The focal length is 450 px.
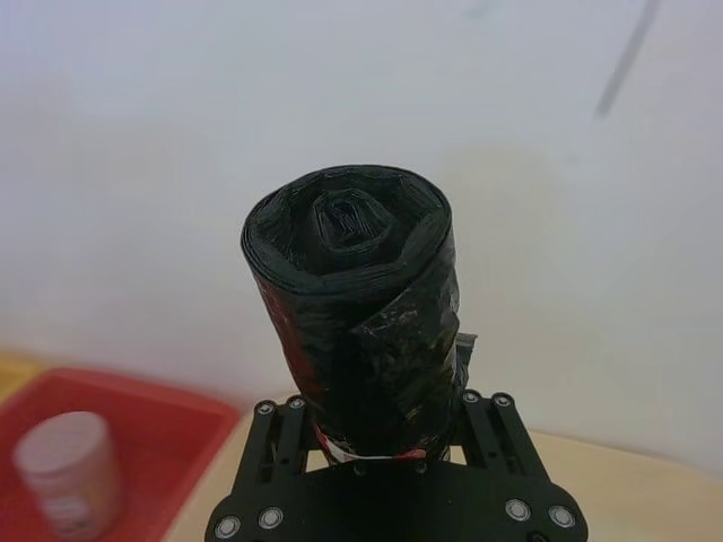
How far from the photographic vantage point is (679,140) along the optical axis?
213 millimetres

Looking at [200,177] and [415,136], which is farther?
[200,177]

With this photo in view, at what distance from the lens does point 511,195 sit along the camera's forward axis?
249 mm

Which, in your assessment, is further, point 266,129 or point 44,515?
point 44,515

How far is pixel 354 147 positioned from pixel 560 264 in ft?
0.457

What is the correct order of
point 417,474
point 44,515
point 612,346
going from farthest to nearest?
point 44,515 > point 612,346 > point 417,474

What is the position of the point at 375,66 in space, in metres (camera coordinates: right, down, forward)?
(0.006, -0.109, 0.235)

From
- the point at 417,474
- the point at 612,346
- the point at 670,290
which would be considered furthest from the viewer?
the point at 612,346

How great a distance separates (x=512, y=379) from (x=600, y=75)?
197 millimetres

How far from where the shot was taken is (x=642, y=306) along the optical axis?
25.7 cm

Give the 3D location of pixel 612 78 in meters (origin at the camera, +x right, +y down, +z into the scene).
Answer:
(0.118, -0.092, 0.209)

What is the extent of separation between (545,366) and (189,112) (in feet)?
0.923

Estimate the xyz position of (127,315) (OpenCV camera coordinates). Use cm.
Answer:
(-19.8, 3.7, 37.0)

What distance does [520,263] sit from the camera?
0.875 ft

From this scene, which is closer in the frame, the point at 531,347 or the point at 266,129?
the point at 266,129

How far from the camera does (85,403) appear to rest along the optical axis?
1.198 ft

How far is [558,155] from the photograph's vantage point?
0.232m

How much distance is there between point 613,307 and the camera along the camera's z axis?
10.34 inches

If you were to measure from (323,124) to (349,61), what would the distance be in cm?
3.7

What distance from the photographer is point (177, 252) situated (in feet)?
1.074

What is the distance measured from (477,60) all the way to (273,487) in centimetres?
21.0

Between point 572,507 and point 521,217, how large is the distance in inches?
7.21

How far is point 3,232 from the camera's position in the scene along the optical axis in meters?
0.352
